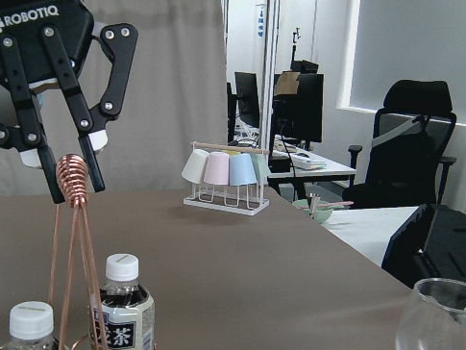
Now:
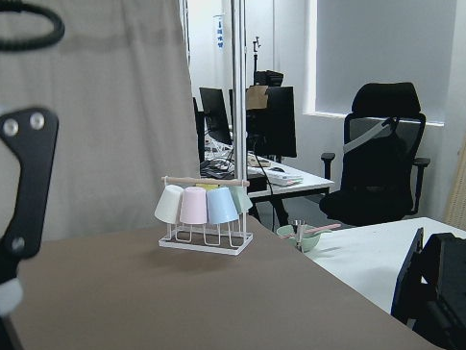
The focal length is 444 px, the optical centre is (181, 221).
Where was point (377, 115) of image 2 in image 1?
[408, 112]
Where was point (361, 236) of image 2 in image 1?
[373, 215]
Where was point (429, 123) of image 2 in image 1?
[460, 124]
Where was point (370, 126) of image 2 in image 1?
[400, 122]
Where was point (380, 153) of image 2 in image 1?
[408, 149]
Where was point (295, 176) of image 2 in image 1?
[319, 162]
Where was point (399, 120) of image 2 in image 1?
[429, 119]
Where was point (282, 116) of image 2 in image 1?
[311, 102]
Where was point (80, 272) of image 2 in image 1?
[112, 217]
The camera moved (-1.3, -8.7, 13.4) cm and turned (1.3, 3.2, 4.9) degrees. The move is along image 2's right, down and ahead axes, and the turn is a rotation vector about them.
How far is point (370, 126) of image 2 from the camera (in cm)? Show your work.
Match in image 1: (400, 122)
Lens distortion: small
Without the rotation = (400, 122) rotated by (-1.3, -3.2, -4.9) degrees = (361, 118)
Parallax in x = 361 - 370 = -9 px, too small to triangulate
Estimated depth ≈ 302.8 cm
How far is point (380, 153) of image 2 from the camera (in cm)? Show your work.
Match in image 1: (408, 149)
Lens distortion: small
Without the rotation = (408, 149) rotated by (-1.3, -3.2, -4.9) degrees = (371, 144)
Parallax in x = 371 - 380 = -9 px, too small to triangulate
Estimated depth ≈ 297.2 cm
